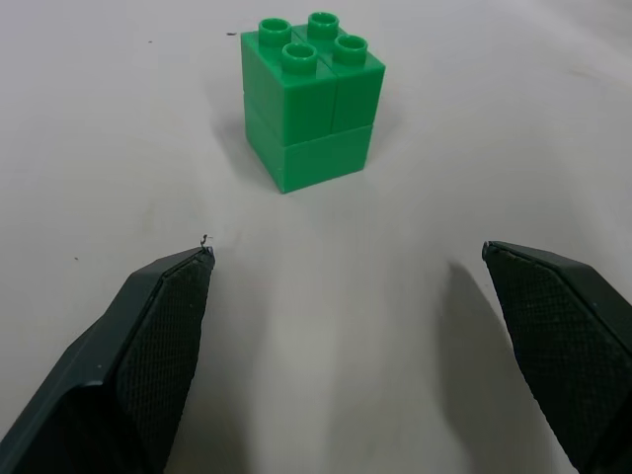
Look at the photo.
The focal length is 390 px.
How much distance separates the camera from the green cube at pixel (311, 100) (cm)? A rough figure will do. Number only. 10
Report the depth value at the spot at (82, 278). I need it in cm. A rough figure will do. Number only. 10
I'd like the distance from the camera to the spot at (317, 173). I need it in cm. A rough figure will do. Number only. 12
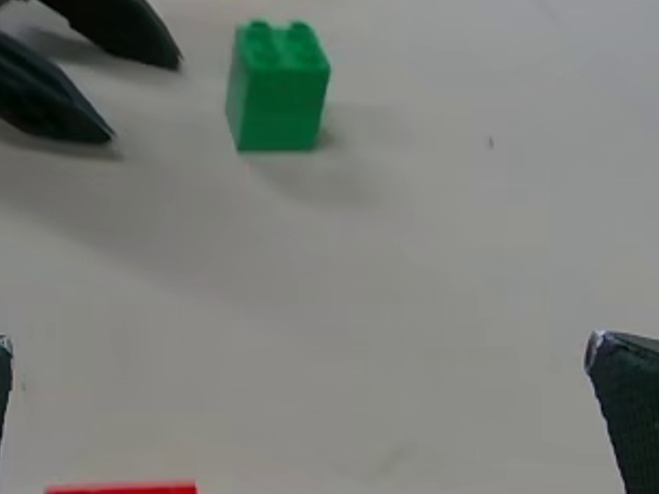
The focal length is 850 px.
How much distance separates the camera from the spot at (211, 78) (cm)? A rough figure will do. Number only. 36
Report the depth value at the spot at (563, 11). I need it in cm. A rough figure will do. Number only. 48
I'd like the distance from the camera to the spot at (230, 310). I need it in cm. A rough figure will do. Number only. 26
